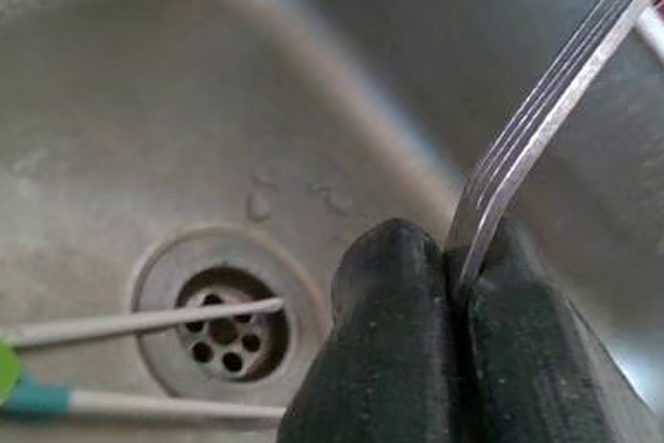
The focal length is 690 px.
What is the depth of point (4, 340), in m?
0.237
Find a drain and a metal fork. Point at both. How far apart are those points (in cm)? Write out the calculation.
Drain: at (254, 357), depth ≈ 28.7 cm
Metal fork: at (501, 173), depth ≈ 8.3 cm
Offset across the image ≈ 9.5 cm
Depth offset = 28.7 − 8.3 = 20.4 cm
Distance = √(offset across the image² + depth offset²) = √(9.5² + 20.4²) = 22.5 cm
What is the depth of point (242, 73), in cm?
35.0
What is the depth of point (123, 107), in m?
0.303
